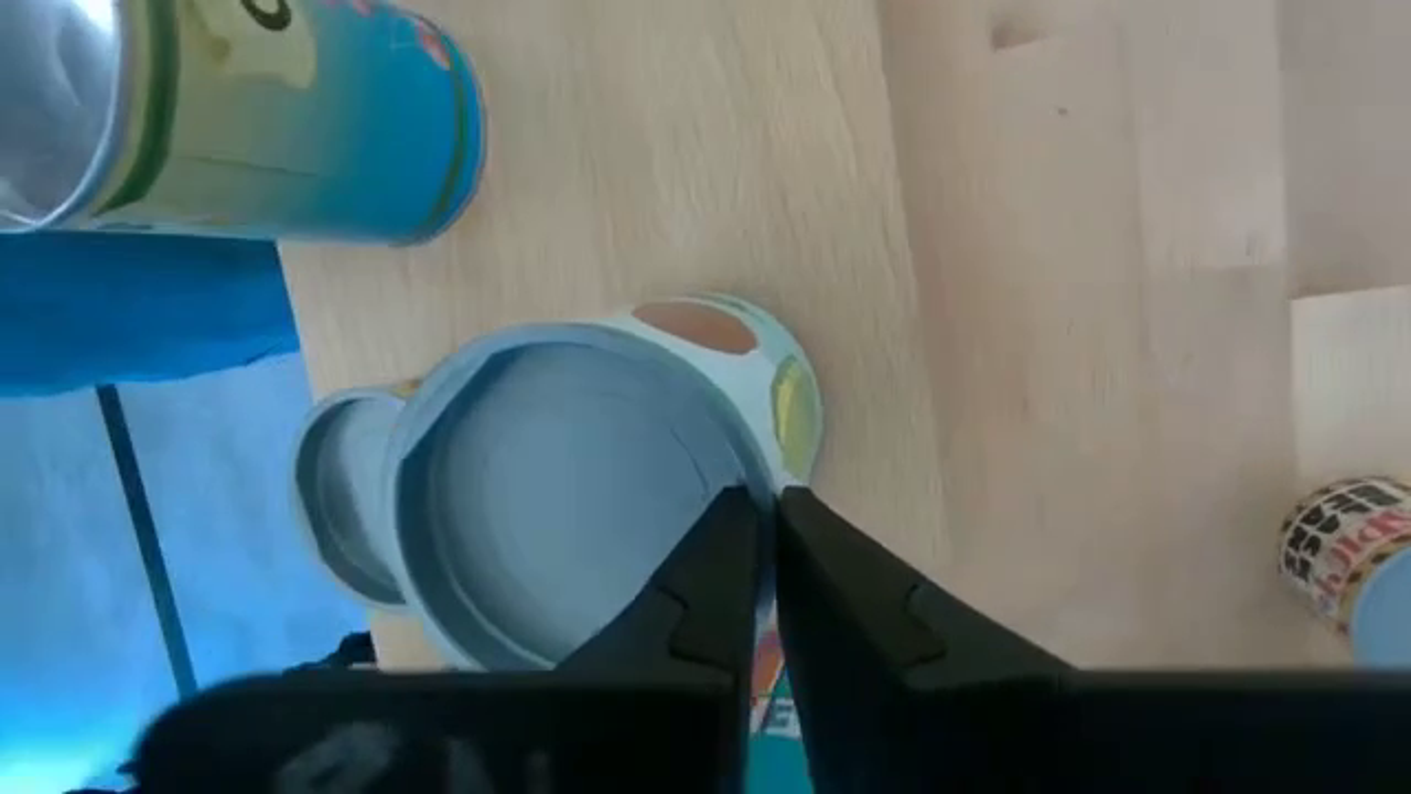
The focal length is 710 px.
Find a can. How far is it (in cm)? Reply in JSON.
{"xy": [287, 109], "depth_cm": 13.9}
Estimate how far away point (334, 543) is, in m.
0.207
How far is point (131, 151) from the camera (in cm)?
11.8
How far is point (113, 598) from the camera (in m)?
1.415
